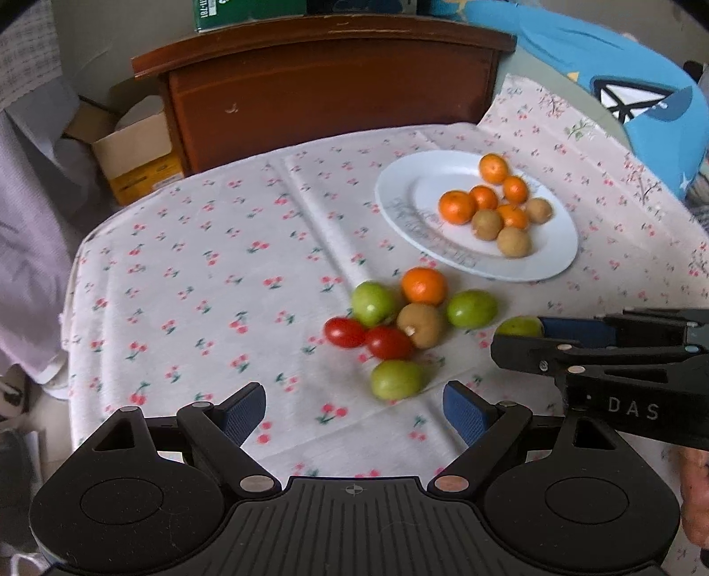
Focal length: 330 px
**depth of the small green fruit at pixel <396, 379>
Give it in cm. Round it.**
18 centimeters

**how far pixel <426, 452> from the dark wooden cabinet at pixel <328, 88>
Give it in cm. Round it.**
38 centimeters

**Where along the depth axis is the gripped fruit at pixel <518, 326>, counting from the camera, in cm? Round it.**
17 centimeters

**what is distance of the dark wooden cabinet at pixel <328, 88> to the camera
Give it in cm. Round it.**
35 centimeters

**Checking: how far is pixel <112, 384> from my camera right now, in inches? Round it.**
7 inches

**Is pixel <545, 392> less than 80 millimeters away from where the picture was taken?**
No

